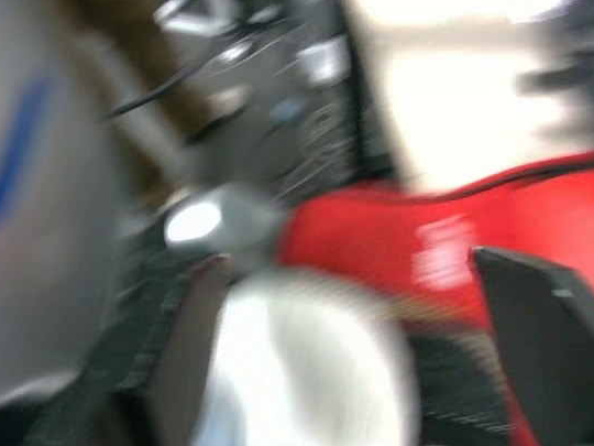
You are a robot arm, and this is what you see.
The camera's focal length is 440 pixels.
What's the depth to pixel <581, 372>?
It's 0.070 metres away.
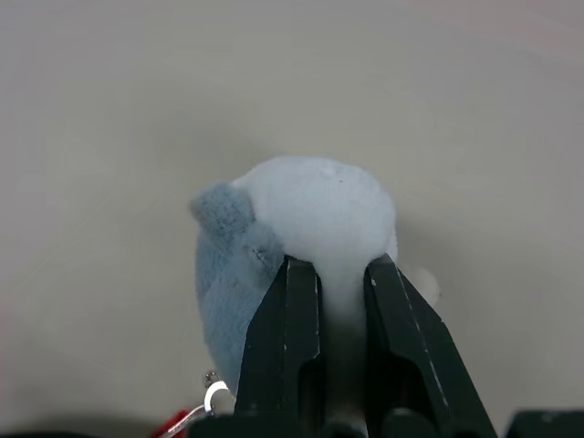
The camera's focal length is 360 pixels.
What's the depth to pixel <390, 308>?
It's 0.067 metres away.
